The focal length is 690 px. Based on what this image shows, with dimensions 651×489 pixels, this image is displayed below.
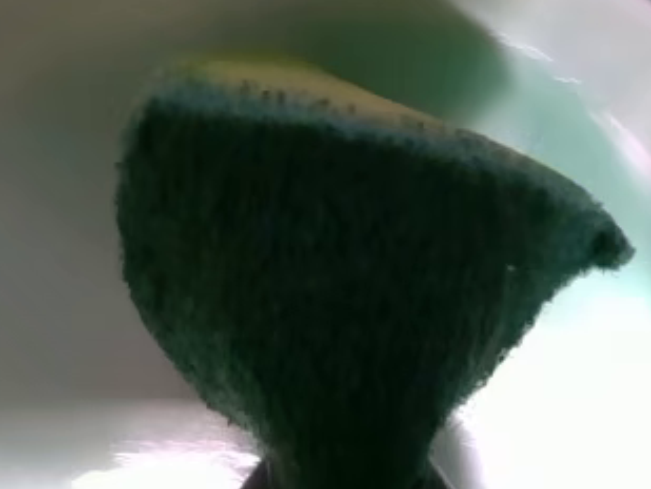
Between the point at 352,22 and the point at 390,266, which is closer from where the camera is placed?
the point at 390,266

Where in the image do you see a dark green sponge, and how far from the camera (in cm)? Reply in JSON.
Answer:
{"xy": [342, 281], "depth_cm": 7.5}

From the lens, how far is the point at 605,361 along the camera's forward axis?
0.124 meters

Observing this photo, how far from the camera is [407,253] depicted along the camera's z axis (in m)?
0.075

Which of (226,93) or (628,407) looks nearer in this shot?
(226,93)

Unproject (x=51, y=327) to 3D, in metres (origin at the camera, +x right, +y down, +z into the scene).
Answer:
(-0.041, 0.012, 0.103)

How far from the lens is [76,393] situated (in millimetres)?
106

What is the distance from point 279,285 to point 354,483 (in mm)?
25

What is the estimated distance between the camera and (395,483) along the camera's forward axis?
0.078 m

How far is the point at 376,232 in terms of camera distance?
7.5 cm

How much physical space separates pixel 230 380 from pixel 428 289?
0.083 feet

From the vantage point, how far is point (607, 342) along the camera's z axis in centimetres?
12.3

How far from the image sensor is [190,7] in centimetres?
9.4

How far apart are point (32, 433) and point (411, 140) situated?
0.074 metres

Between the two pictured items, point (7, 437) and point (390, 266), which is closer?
point (390, 266)

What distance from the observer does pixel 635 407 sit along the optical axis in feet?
0.416

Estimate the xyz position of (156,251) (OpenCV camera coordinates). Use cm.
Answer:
(-2.0, 0.1, 8.1)

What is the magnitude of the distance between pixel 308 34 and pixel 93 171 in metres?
0.036
